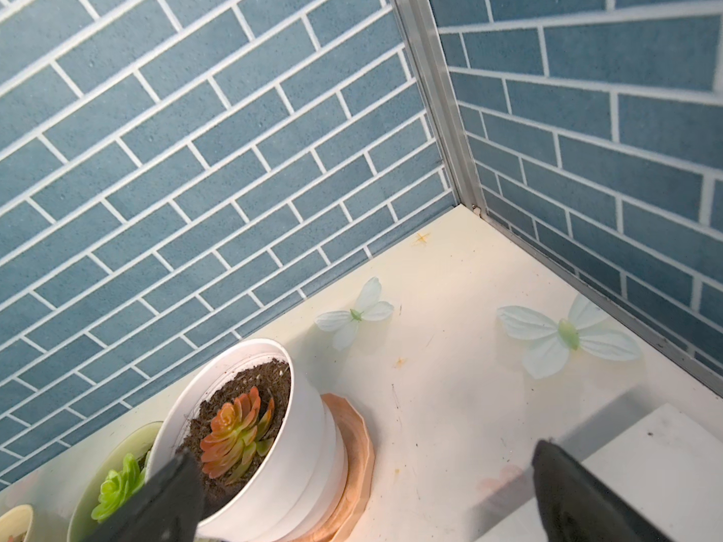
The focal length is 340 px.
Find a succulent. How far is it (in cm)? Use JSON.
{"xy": [125, 481], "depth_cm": 29.0}
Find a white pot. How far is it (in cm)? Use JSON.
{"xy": [290, 494], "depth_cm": 23.1}
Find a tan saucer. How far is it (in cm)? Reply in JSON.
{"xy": [324, 537], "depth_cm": 27.9}
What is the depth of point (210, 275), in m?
0.502
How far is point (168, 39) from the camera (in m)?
0.366
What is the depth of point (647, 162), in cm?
23.6
